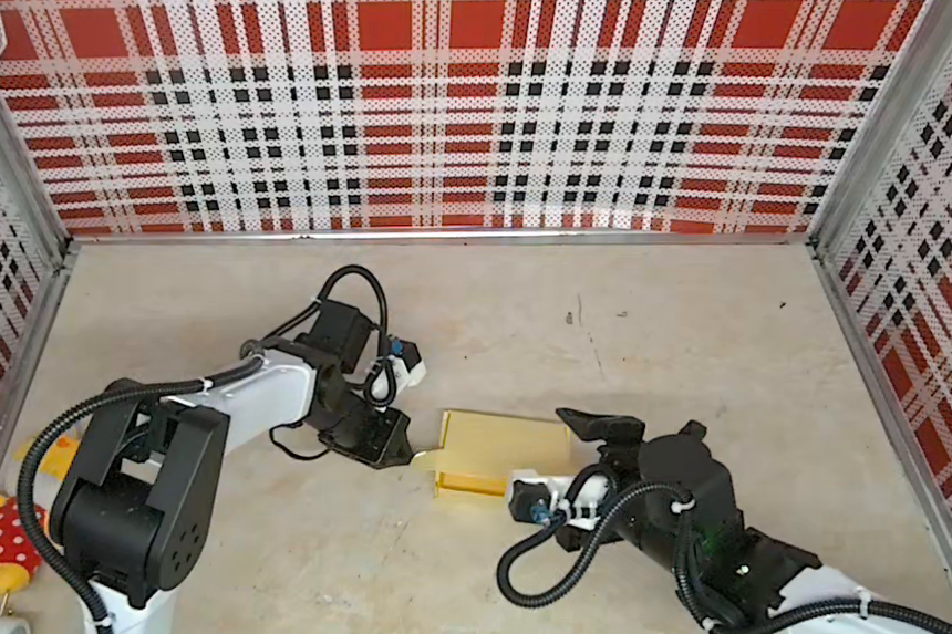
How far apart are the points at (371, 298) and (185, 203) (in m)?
0.46
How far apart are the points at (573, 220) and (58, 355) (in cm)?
78.8
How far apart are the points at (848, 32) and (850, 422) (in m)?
0.49
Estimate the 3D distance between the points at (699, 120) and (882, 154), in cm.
24.9
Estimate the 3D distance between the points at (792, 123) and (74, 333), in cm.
104.2
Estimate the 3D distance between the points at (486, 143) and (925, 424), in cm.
69.1
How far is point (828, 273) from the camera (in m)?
1.25
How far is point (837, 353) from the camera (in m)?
1.10
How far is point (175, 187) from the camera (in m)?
1.22
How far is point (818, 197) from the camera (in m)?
1.21
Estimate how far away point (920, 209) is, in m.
1.06
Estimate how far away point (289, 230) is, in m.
1.29
